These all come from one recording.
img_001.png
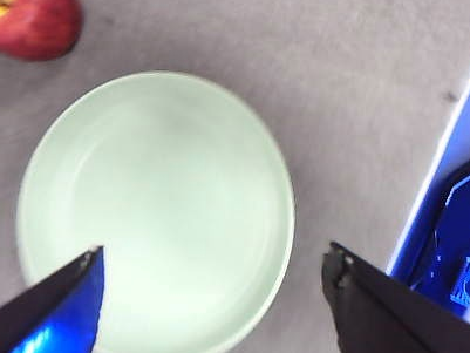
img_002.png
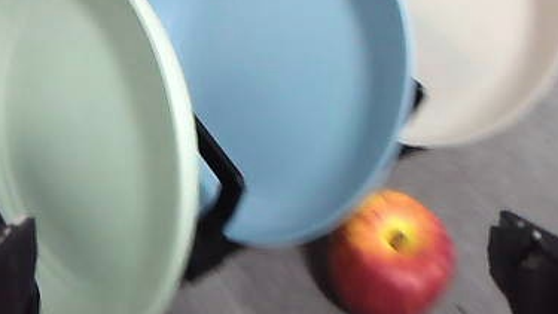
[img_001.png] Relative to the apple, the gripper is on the right.
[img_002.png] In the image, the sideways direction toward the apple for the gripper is right.
